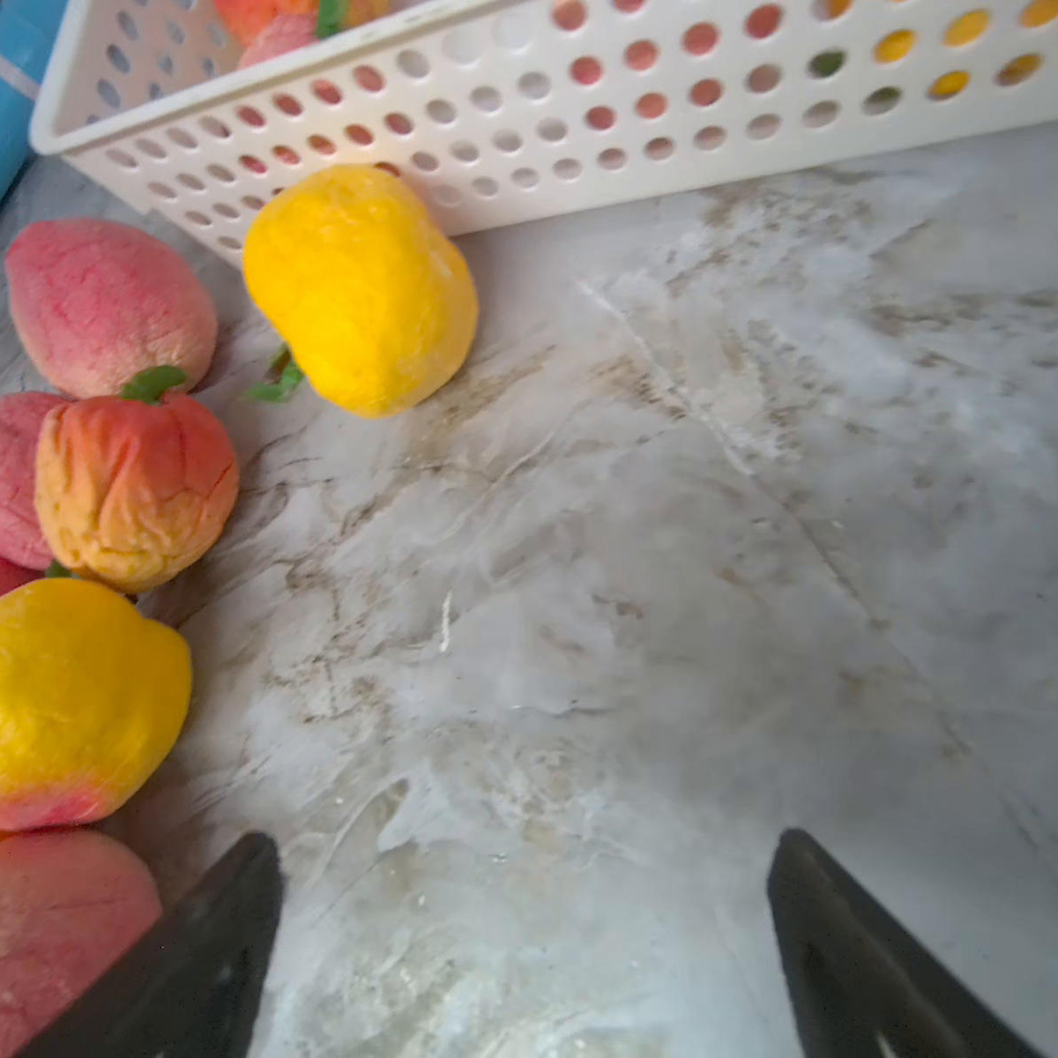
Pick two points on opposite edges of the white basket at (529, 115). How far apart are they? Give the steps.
Actual size ≈ 29.9 cm
Edge pixels: (31, 130), (993, 130)
Size in the image = 993 − 31 = 962 px
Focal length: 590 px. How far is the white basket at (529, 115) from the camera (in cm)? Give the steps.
Distance = focal length × actual size / size in the image = 590 × 29.9 / 962 = 18.3 cm
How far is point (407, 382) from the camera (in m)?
0.185
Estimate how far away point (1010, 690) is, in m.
0.138
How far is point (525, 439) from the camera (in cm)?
20.0
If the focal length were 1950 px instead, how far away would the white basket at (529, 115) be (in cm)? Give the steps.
Distance = focal length × actual size / size in the image = 1950 × 29.9 / 962 = 60.6 cm
